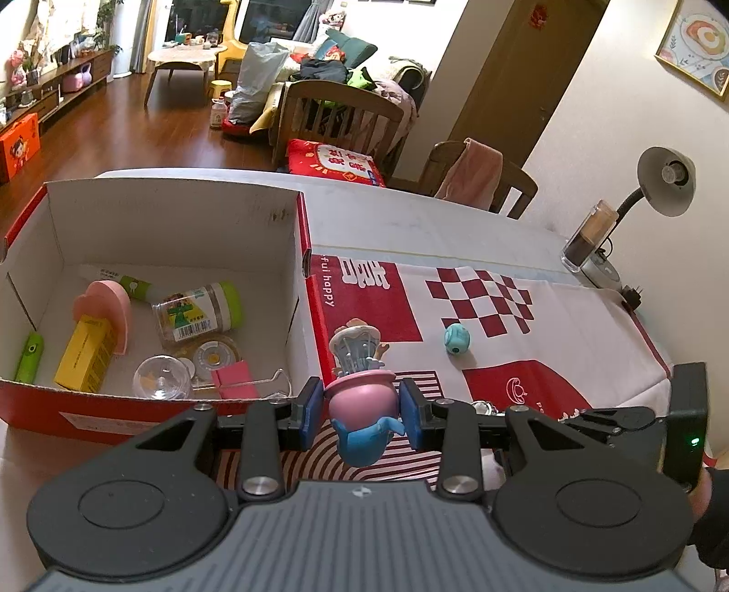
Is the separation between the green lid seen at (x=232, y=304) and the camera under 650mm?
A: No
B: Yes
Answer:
B
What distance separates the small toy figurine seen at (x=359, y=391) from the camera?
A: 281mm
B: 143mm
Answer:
B
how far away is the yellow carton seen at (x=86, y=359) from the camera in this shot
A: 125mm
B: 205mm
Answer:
B
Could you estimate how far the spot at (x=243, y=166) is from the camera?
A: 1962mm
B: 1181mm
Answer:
A
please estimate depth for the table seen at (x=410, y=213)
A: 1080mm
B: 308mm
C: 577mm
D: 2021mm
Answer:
C
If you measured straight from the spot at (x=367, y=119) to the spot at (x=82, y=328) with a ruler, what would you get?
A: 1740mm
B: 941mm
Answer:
A
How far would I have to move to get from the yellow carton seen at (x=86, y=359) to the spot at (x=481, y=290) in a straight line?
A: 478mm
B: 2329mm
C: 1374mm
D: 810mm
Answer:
A
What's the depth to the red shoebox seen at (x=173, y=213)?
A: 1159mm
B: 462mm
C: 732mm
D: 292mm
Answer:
D
